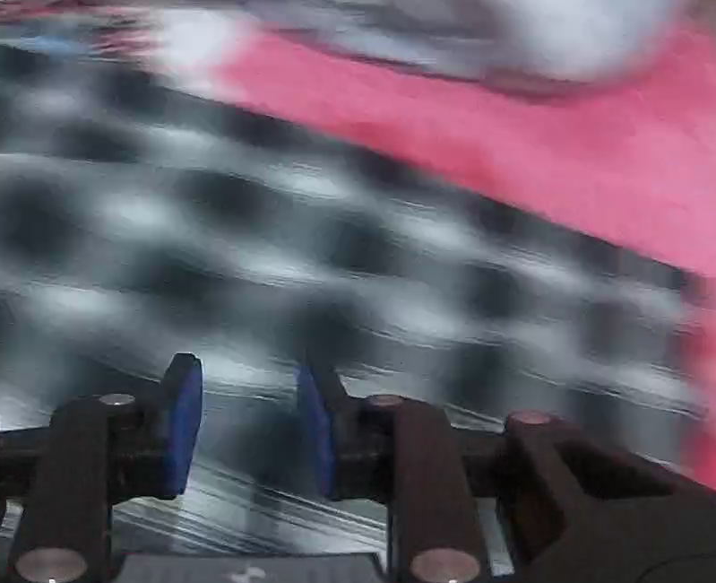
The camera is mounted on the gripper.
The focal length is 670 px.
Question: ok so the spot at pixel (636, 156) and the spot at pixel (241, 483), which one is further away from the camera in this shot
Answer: That's the spot at pixel (636, 156).

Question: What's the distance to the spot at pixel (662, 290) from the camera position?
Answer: It's roughly 332 mm from the lens.

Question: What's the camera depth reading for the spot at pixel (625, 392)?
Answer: Roughly 276 mm from the viewpoint.

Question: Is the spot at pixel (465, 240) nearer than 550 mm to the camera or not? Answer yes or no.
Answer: yes

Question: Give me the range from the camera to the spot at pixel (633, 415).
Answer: The camera is 270 mm from the spot at pixel (633, 415).

